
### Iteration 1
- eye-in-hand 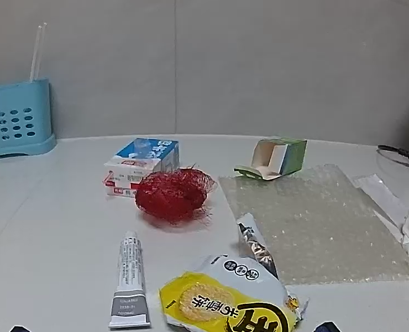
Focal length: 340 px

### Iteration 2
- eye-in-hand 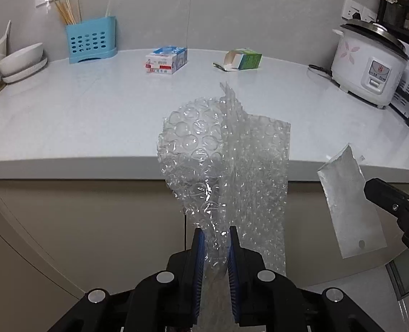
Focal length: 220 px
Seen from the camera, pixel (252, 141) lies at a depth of 17.1 cm.
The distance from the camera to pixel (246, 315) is 6.4 cm.
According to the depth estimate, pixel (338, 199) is 18.1 cm from the camera.
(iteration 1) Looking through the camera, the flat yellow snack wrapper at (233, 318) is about 20.4 cm away.
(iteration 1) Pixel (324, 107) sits 65.2 cm from the camera.
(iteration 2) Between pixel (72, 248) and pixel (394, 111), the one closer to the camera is pixel (72, 248).
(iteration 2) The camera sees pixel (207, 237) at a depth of 13.7 cm.
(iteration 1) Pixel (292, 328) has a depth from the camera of 20.0 cm.
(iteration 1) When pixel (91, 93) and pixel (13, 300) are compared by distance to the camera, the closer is pixel (13, 300).
